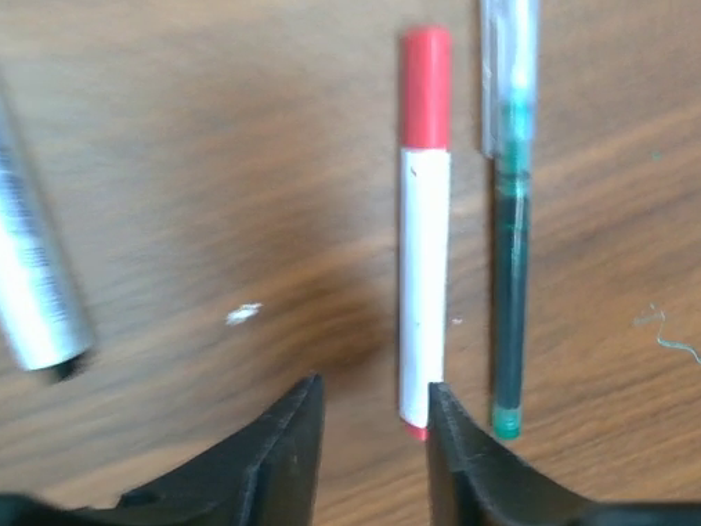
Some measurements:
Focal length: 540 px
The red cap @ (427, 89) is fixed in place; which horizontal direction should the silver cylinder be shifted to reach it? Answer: right
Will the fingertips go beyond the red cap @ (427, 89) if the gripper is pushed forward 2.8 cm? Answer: no
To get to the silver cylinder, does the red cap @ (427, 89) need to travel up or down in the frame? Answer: down
